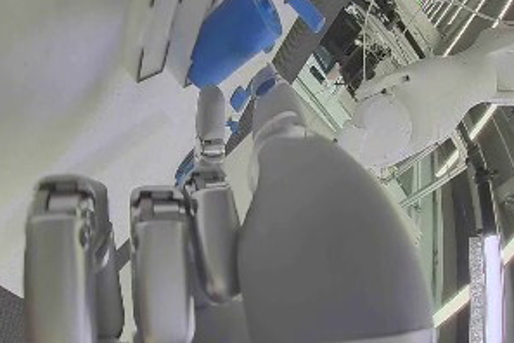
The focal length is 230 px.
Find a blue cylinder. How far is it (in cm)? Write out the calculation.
Location: (246, 25)
Edges: (210, 15), (250, 58)
Size in the image = √((250 − 210)² + (58 − 15)²) = 59 px
Real size ≈ 3.0 cm
Distance = focal length × real size / size in the image = 230 × 3.0 / 59 = 11.7 cm
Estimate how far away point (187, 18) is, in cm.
11.0
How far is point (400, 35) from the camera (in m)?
0.664
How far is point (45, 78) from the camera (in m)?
0.072
